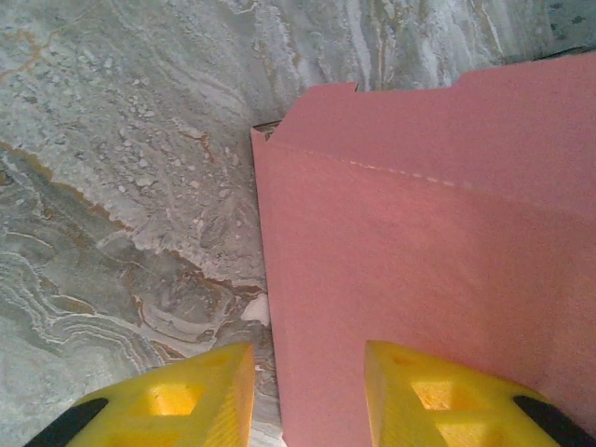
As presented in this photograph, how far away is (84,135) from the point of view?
0.13m

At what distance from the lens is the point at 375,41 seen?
229 mm

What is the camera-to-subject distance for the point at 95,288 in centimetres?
14.6

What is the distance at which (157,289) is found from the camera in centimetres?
16.5

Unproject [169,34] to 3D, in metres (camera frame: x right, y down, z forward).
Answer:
(-0.054, -0.076, 0.146)

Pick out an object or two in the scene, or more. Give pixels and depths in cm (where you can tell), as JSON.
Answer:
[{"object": "paper box", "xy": [419, 261]}, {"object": "worktop", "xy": [112, 140], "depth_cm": 14.0}]

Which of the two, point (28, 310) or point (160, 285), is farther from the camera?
point (160, 285)

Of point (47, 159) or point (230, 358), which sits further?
point (47, 159)

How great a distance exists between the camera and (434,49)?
0.27m

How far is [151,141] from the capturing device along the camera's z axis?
0.491ft

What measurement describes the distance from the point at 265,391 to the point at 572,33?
1.814 ft

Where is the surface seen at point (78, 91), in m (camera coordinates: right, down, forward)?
(-0.080, -0.047, 0.129)

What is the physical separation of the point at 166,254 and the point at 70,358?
5.5 centimetres

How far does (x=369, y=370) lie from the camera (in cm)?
8.5

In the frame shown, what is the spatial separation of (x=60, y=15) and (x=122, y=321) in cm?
11.8

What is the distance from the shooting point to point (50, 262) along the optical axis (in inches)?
5.28

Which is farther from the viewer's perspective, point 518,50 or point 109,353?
point 518,50

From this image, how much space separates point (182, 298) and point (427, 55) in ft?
0.79
